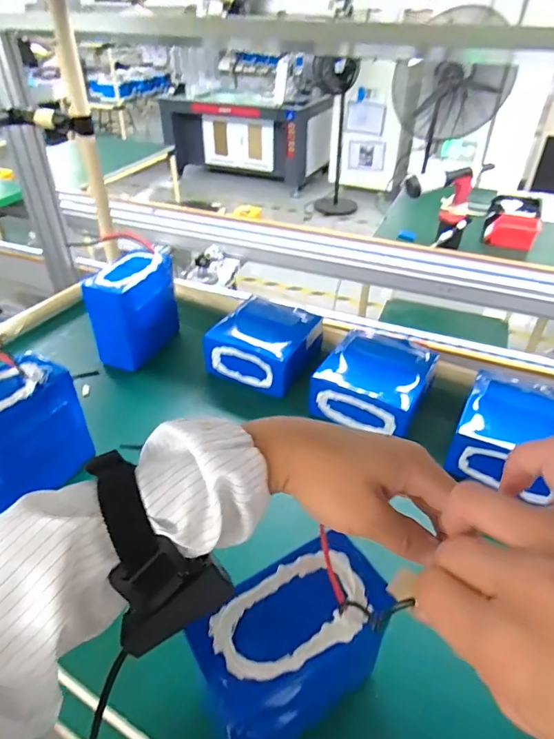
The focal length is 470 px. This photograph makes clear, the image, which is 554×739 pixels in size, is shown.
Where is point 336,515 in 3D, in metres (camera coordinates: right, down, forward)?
(0.034, 0.083, 0.268)

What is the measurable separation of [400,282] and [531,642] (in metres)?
1.532

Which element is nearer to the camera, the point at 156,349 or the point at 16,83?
the point at 156,349

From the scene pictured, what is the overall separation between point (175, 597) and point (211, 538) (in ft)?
0.206

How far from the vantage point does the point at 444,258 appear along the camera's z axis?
1.487 m

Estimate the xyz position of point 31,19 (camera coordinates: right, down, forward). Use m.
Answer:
(-0.498, -0.710, 0.958)

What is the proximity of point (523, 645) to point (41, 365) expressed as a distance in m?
0.541

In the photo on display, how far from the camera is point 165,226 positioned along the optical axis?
1.523 meters

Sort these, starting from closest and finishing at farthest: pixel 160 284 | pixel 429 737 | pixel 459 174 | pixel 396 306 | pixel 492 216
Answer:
pixel 429 737, pixel 160 284, pixel 459 174, pixel 492 216, pixel 396 306

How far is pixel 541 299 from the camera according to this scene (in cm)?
137.9

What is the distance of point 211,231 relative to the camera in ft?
5.199

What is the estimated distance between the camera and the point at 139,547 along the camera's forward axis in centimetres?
25.6

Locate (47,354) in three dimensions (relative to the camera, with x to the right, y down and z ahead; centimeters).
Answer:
(-39.1, -2.5, 80.4)

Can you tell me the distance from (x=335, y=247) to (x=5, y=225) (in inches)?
70.05

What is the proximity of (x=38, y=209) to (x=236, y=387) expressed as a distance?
0.792 meters

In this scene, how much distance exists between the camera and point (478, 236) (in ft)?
4.939

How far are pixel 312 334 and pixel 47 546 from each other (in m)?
0.560

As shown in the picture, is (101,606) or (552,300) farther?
(552,300)

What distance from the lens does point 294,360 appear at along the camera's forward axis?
0.723m

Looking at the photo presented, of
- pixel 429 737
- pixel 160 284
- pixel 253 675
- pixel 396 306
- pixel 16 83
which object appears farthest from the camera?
pixel 396 306

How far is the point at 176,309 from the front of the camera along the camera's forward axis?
0.824m

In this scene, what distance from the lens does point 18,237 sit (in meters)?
2.505

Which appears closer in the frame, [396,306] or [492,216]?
[492,216]
